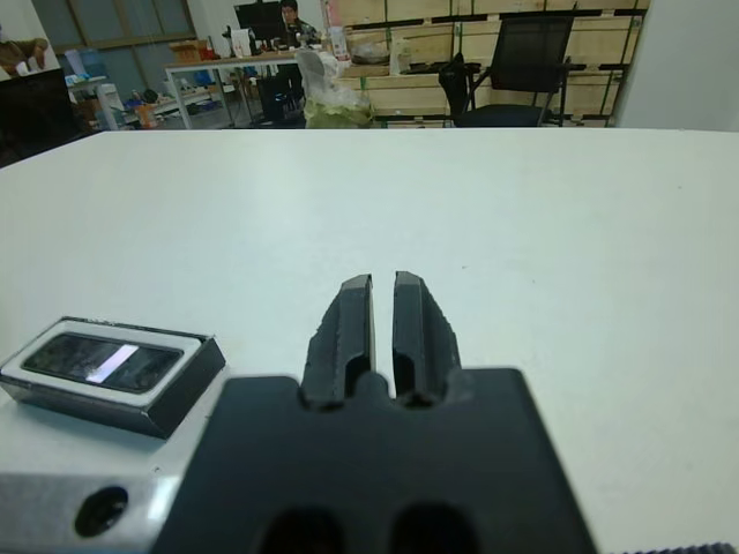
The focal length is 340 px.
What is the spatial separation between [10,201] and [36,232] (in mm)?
184

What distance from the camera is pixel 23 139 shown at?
1466 millimetres

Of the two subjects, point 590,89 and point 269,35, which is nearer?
point 590,89

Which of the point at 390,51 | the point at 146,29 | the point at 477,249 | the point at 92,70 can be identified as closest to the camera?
the point at 477,249

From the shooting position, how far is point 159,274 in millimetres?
276

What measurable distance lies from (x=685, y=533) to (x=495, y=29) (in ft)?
8.306

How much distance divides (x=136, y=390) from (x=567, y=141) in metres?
0.544

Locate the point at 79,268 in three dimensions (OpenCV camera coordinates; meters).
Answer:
(-0.262, -0.024, 0.293)

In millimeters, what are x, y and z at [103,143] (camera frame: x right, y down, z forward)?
(-571, -313, 692)

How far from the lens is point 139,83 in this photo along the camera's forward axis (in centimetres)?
359.2

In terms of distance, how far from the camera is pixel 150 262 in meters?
0.291

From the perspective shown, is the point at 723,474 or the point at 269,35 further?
the point at 269,35

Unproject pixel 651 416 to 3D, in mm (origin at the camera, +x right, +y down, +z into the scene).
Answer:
(119, 53, 149)

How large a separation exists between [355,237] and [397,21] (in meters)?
2.515

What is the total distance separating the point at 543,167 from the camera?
39.5 cm

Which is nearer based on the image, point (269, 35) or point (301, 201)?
point (301, 201)

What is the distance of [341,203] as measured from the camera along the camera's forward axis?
361 millimetres

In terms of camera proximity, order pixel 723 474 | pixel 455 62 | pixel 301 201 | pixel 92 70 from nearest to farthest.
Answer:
pixel 723 474 → pixel 301 201 → pixel 455 62 → pixel 92 70

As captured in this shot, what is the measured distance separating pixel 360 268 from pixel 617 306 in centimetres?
16.8

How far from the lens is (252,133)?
0.650 m

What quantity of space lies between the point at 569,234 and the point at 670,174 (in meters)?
0.190

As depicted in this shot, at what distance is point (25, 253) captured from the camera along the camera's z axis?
12.91 inches

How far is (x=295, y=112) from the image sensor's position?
329.6 cm
